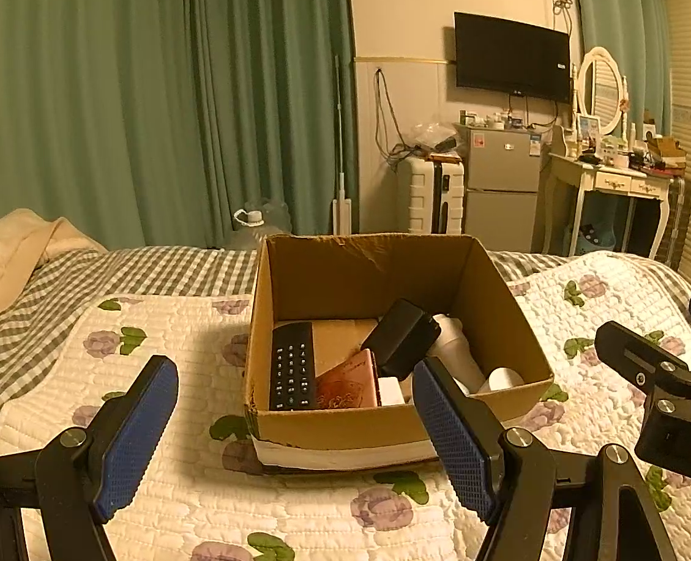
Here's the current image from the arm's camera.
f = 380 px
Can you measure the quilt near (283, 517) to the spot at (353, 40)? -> Best guess: 213.7cm.
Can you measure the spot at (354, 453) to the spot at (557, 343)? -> Best guess: 28.4cm.
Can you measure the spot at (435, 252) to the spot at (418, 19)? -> Best guess: 192.8cm.
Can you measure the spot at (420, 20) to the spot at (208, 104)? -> Best guess: 130.0cm.
